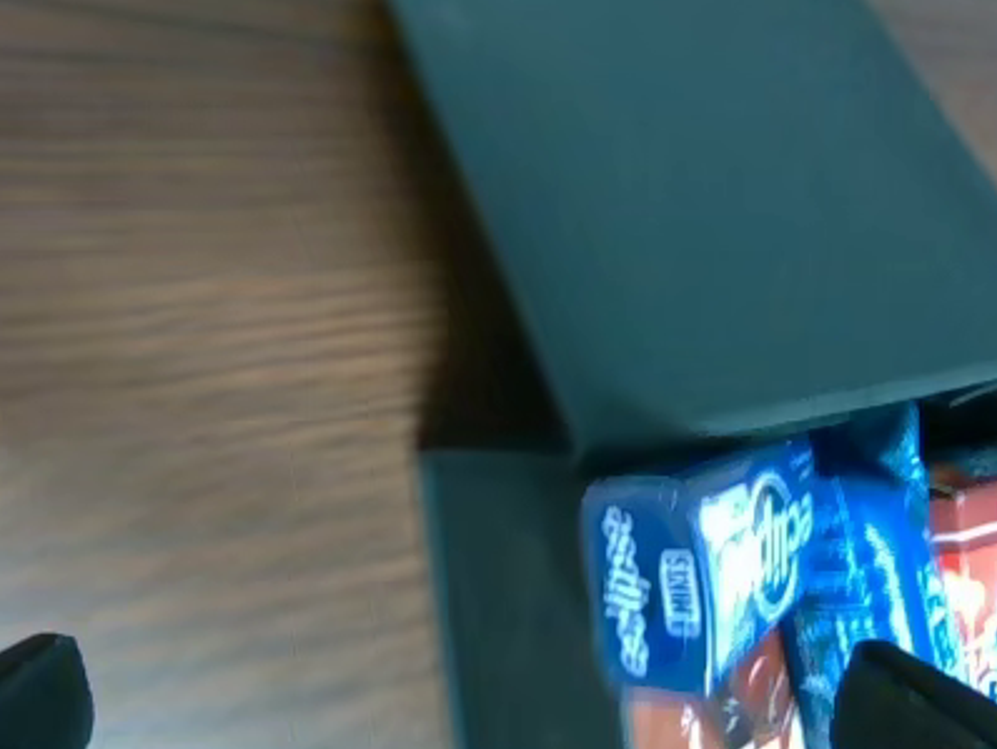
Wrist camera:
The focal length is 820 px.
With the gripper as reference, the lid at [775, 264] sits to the right.
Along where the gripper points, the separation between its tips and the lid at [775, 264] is 0.13 m.
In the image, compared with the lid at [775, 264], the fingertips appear lower.
